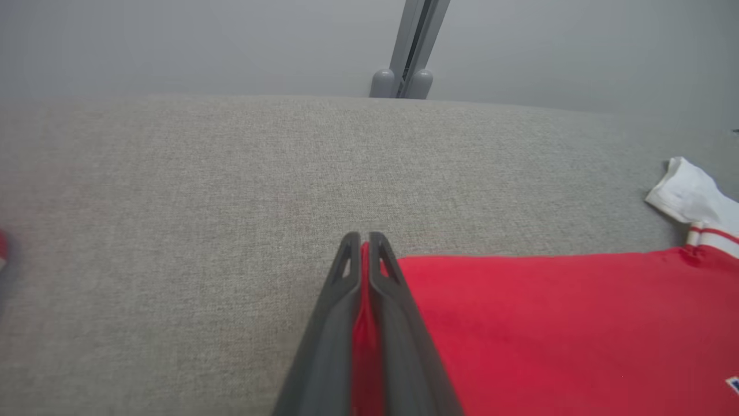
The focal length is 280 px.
Find the distance between the grey post at pixel (409, 47) and the camera. Use mm. Answer: 478
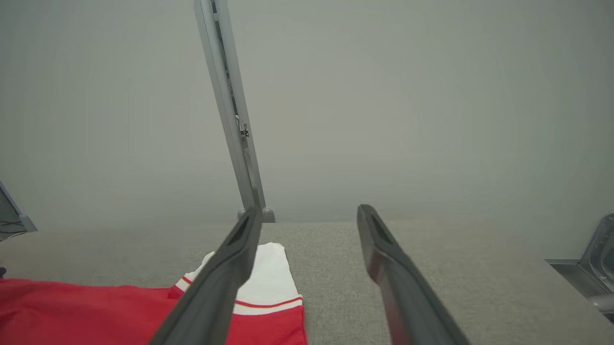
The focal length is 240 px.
Find the distance between the white sleeve at pixel (266, 277) and the camera. Use mm. Answer: 291
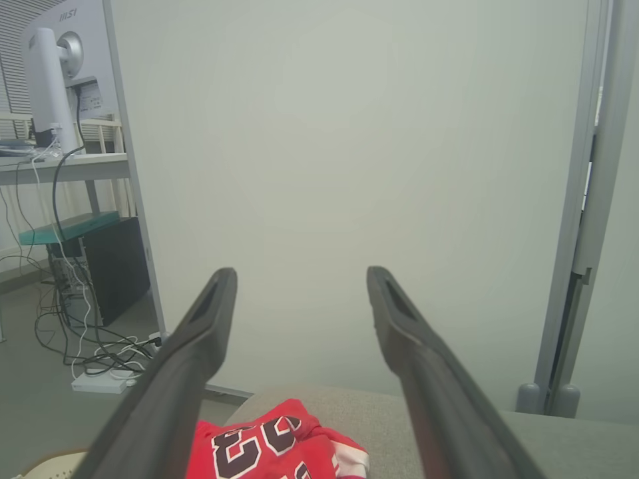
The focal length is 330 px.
Find the distance between the garment at pixel (273, 450) and the camera. Use mm. Answer: 262
